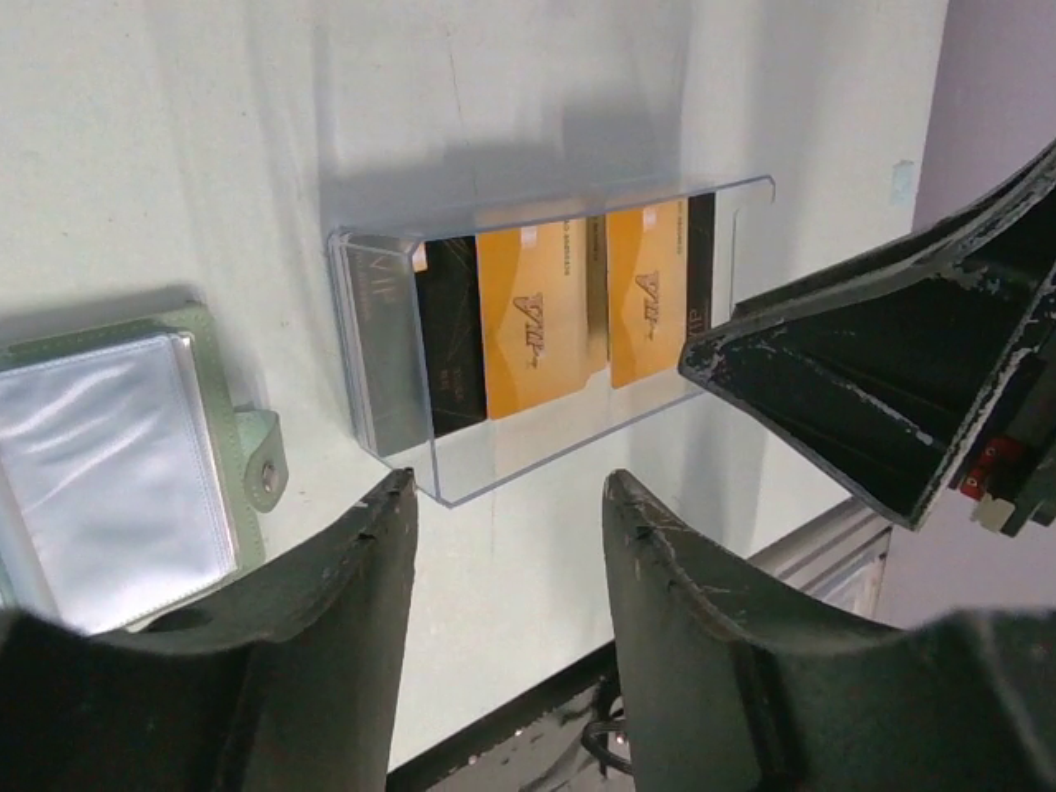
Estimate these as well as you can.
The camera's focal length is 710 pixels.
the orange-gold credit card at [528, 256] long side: 78 mm
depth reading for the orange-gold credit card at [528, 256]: 292 mm
